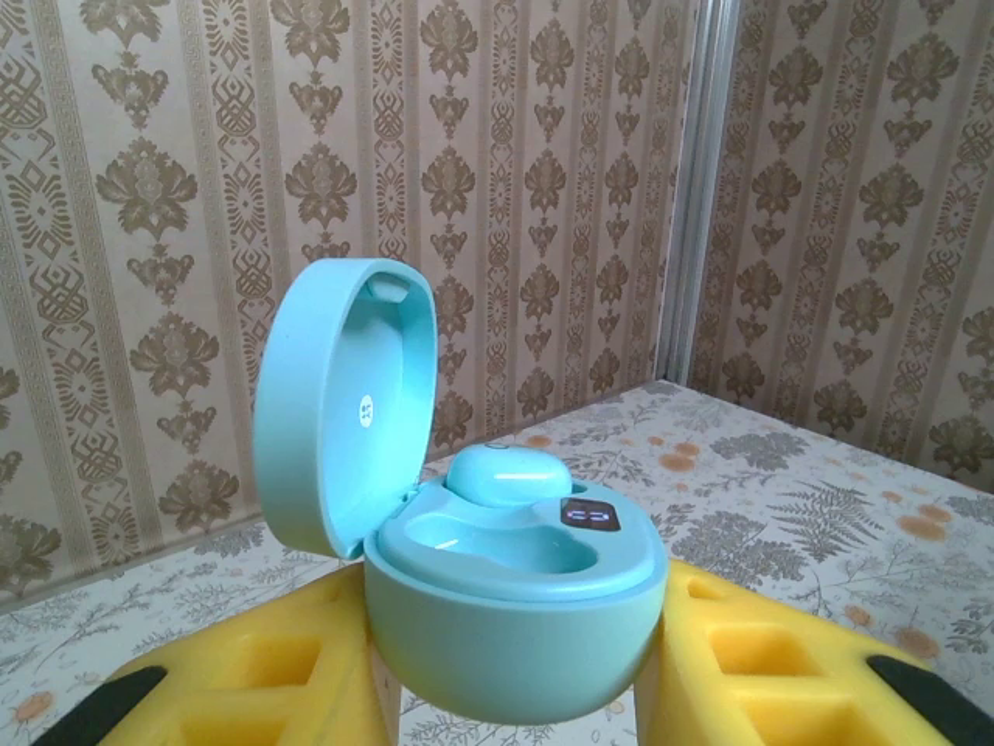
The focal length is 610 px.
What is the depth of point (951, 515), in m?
0.602
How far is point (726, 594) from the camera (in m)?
0.076
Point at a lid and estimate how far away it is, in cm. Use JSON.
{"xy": [347, 379], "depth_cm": 9.2}
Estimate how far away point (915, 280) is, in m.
0.709
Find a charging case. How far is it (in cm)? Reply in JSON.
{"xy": [516, 610], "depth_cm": 6.1}
